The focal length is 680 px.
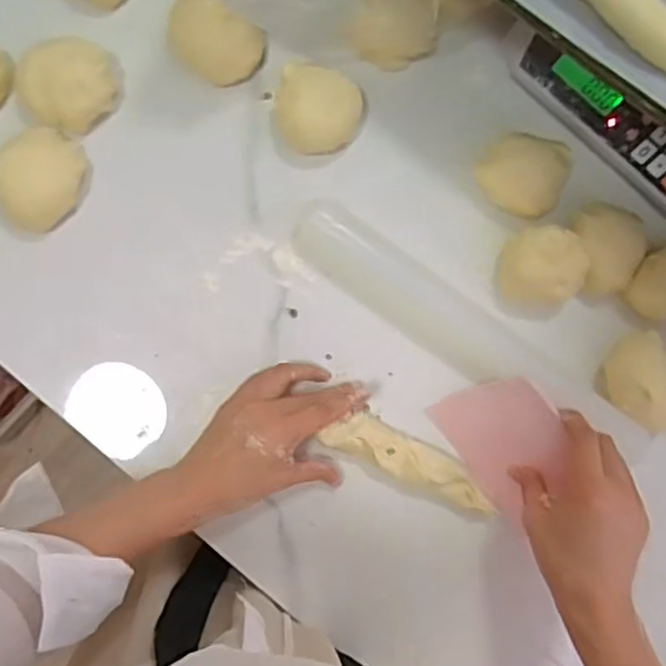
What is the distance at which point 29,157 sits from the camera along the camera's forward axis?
0.496 m

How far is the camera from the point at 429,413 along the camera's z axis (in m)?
0.547

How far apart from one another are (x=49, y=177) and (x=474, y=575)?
450 mm

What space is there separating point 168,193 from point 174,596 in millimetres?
317

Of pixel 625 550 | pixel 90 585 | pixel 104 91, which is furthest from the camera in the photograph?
pixel 104 91

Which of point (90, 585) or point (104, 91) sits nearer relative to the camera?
point (90, 585)

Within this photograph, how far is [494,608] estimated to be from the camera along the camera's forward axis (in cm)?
54.2

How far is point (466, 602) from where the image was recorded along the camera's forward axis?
1.779 feet

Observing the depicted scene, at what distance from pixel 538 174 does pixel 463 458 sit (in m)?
0.231

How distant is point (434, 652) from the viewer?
21.24 inches

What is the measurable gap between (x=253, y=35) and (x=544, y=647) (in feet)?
1.721

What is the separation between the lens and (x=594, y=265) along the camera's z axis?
526 millimetres

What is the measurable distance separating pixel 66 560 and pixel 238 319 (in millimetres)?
237

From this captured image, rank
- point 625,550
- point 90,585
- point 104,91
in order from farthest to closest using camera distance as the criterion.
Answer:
point 104,91, point 625,550, point 90,585

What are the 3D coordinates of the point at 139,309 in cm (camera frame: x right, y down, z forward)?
(-16.0, -1.9, 56.1)

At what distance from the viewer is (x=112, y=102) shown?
527 millimetres

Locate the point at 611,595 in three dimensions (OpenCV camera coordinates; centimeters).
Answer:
(17.5, 16.4, 43.0)

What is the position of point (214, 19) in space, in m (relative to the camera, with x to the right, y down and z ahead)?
(-0.087, -0.229, 0.502)

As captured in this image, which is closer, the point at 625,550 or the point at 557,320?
the point at 625,550

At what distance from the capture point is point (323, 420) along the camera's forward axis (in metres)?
0.479

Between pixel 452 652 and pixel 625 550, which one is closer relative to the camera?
pixel 625 550

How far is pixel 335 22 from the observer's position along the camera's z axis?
527mm

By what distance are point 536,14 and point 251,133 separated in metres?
0.228
